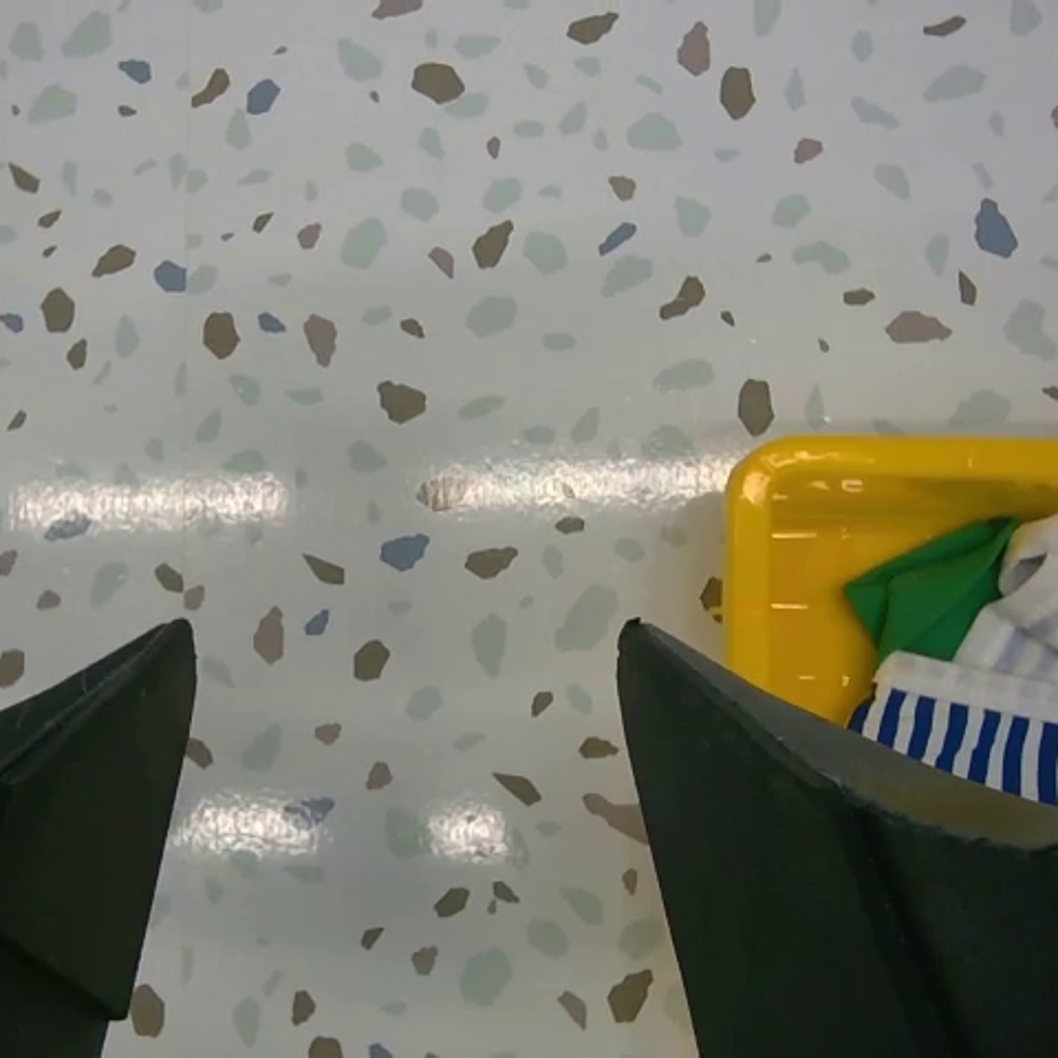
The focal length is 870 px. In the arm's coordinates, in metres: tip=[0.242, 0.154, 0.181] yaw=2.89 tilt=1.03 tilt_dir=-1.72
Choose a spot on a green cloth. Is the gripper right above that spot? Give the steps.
Green cloth: at (915, 605)
Going straight down, the gripper lands at: (488, 659)
Error right in the picture ≈ 0.139 m
Error up in the picture ≈ 0.016 m
Picture right, in the arm's axes = (cos(yaw), sin(yaw)) = (cos(2.89), sin(2.89)) = (-0.969, 0.249)
Picture up, in the arm's axes = (-sin(yaw), cos(yaw)) = (-0.249, -0.969)
Move = error right × picture right + error up × picture up = 0.139 × (-0.969, 0.249) + 0.016 × (-0.249, -0.969) = (-0.139, 0.019) m
New position = tip + move = (0.242, 0.154) + (-0.139, 0.019) = (0.103, 0.173) m
Length of the move = √((-0.139)² + 0.019²) = 0.140 m
Lined up (within 0.02 m)? 0.140 ≥ 0.02, so no
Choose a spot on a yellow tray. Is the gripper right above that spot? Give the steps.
Yellow tray: at (823, 508)
Going straight down, the gripper lands at: (488, 659)
Error right in the picture ≈ 0.112 m
Error up in the picture ≈ 0.049 m
Picture right, in the arm's axes = (cos(yaw), sin(yaw)) = (cos(2.89), sin(2.89)) = (-0.969, 0.249)
Picture up, in the arm's axes = (-sin(yaw), cos(yaw)) = (-0.249, -0.969)
Move = error right × picture right + error up × picture up = 0.112 × (-0.969, 0.249) + 0.049 × (-0.249, -0.969) = (-0.121, -0.020) m
New position = tip + move = (0.242, 0.154) + (-0.121, -0.020) = (0.121, 0.134) m
Length of the move = √((-0.121)² + (-0.020)²) = 0.123 m
Lined up (within 0.02 m)? 0.123 ≥ 0.02, so no
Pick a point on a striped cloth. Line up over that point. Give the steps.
Striped cloth: at (1003, 732)
Going straight down, the gripper lands at: (488, 659)
Error right in the picture ≈ 0.162 m
Error up in the picture ≈ -0.024 m
Picture right, in the arm's axes = (cos(yaw), sin(yaw)) = (cos(2.89), sin(2.89)) = (-0.969, 0.249)
Picture up, in the arm's axes = (-sin(yaw), cos(yaw)) = (-0.249, -0.969)
Move = error right × picture right + error up × picture up = 0.162 × (-0.969, 0.249) + (-0.024) × (-0.249, -0.969) = (-0.151, 0.064) m
New position = tip + move = (0.242, 0.154) + (-0.151, 0.064) = (0.091, 0.218) m
Length of the move = √((-0.151)² + 0.064²) = 0.164 m
Lined up already (within 0.02 m)? 0.164 ≥ 0.02, so no
